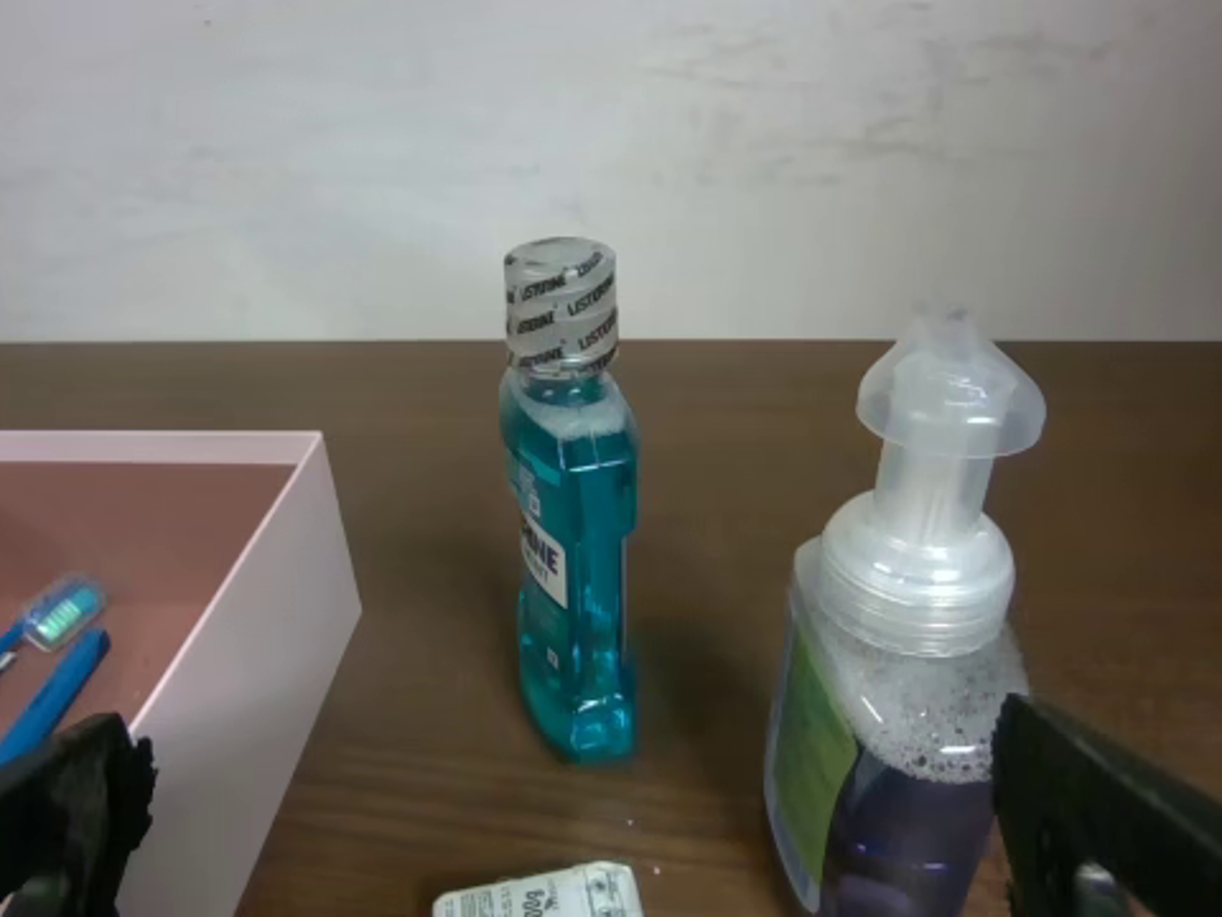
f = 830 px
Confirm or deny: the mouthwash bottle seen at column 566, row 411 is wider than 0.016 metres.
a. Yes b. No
a. Yes

